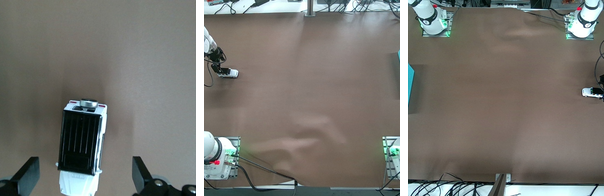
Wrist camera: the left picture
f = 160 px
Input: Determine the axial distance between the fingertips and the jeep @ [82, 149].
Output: 0.008 m.
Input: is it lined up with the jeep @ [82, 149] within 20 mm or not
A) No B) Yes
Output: B)
